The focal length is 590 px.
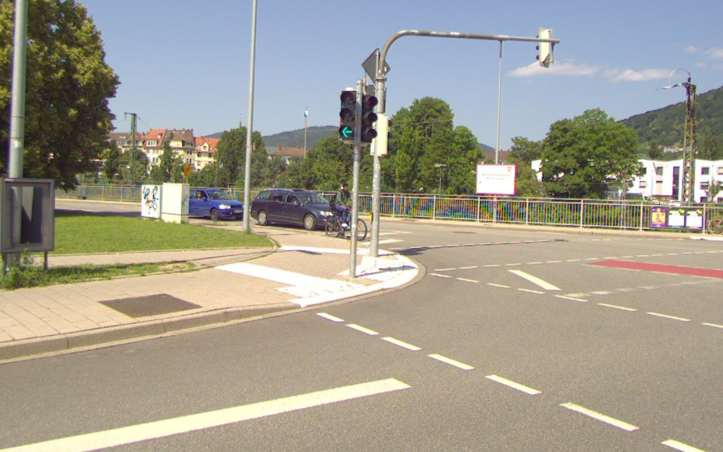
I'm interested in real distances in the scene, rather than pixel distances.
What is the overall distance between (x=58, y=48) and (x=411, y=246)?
14854 mm

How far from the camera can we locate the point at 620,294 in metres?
9.16

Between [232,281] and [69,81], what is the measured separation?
18.4m

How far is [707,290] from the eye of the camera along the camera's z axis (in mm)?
9858

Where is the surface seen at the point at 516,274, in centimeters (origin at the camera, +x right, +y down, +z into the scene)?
(275, 83, 1104)

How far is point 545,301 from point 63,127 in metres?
20.3

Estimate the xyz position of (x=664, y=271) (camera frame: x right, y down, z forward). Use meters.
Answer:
(5.85, 0.82, 12.26)

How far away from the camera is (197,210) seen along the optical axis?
87.9 ft

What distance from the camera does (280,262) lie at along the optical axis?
1049cm

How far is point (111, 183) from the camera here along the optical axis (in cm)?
4932

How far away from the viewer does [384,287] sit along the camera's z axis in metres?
9.07

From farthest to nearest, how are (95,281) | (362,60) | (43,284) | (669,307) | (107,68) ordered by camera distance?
(107,68) → (362,60) → (669,307) → (95,281) → (43,284)

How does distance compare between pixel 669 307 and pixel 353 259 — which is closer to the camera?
pixel 669 307

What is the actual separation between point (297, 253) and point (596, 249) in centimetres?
861

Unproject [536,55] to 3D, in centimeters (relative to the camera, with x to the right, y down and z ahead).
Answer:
(483, -457, 1673)

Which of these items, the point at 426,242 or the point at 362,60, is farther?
the point at 426,242

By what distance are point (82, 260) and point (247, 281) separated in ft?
9.25

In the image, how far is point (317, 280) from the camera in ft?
30.0

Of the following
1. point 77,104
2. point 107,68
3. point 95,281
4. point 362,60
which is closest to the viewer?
point 95,281

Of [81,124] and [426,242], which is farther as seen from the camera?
[81,124]

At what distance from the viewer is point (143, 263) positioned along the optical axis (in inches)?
358

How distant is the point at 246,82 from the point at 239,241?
16.6 ft

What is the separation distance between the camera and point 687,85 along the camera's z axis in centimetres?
3582
